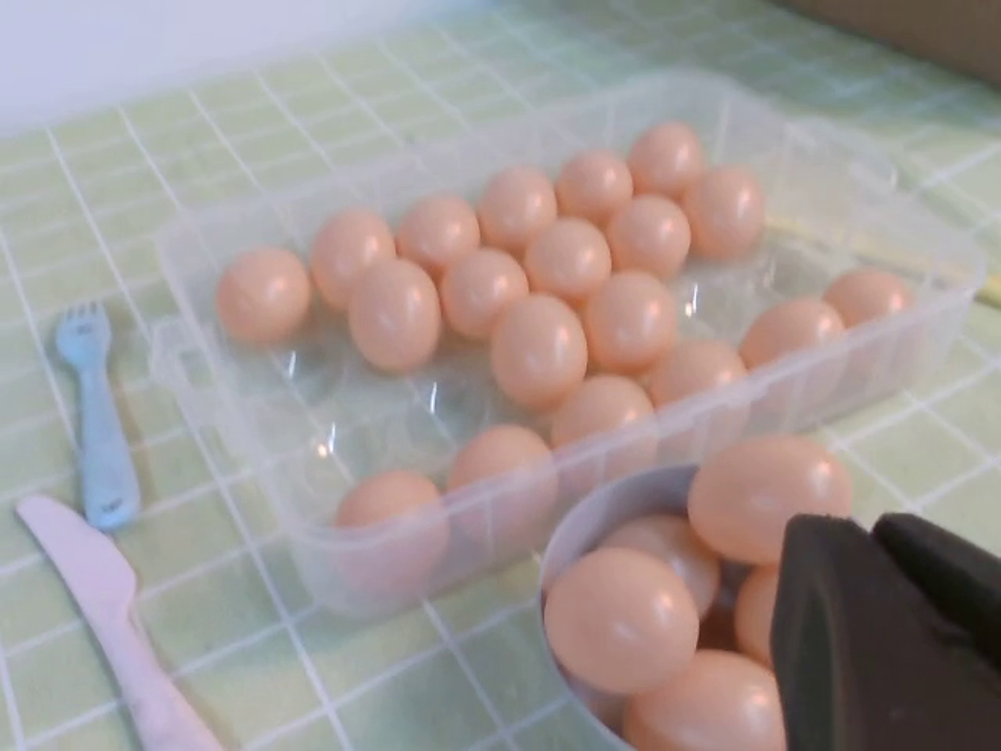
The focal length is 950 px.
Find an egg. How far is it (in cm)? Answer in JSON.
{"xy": [620, 618], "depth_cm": 27.5}
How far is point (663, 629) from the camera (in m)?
0.272
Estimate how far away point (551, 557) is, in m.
0.319
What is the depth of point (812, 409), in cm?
40.2
